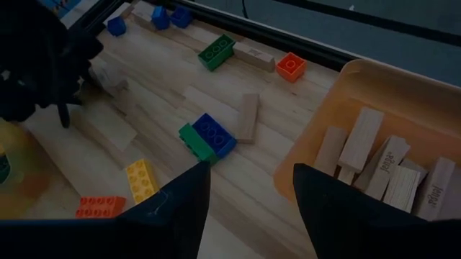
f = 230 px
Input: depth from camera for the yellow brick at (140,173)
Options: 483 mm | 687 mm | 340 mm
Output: 340 mm
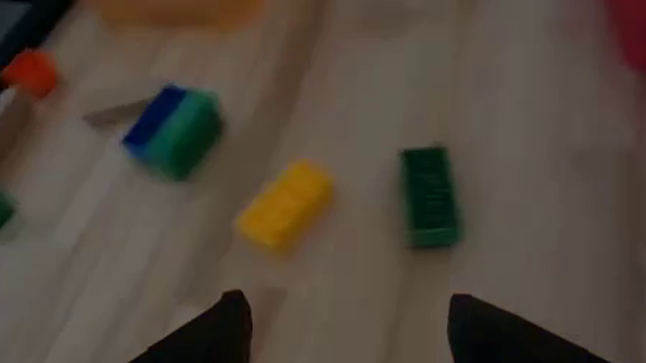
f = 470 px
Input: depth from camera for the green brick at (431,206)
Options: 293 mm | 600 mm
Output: 293 mm
